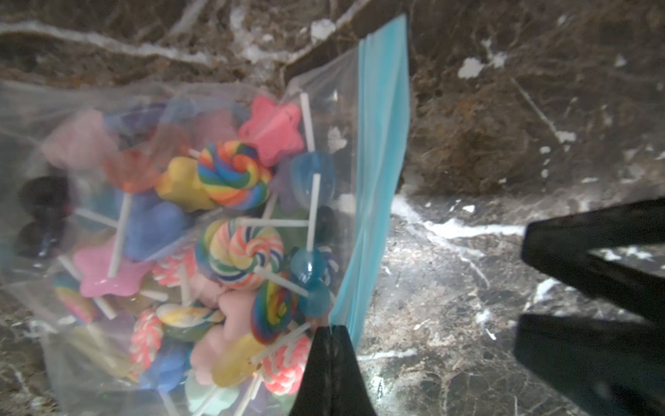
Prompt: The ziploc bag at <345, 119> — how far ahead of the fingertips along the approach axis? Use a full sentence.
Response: To be level with the ziploc bag at <345, 119>, the gripper must still advance 4.2 centimeters.

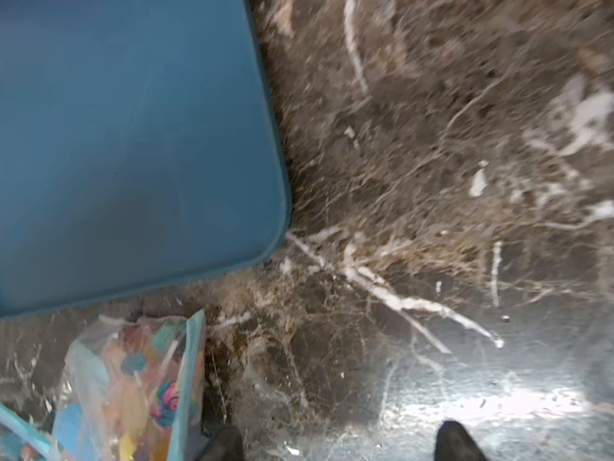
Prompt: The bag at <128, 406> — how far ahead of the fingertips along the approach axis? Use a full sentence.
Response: To be level with the bag at <128, 406>, the gripper must still advance 13.7 centimeters.

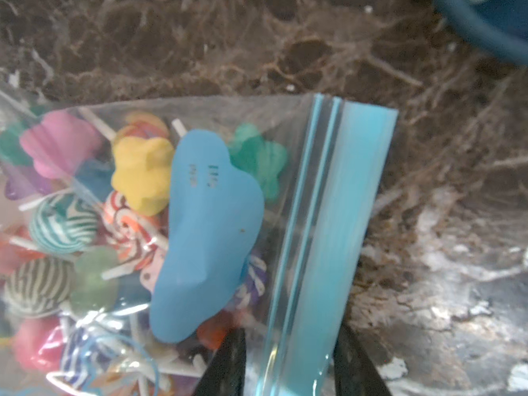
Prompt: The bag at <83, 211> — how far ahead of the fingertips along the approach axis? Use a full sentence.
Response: To be level with the bag at <83, 211>, the gripper must still advance 1.7 centimeters.

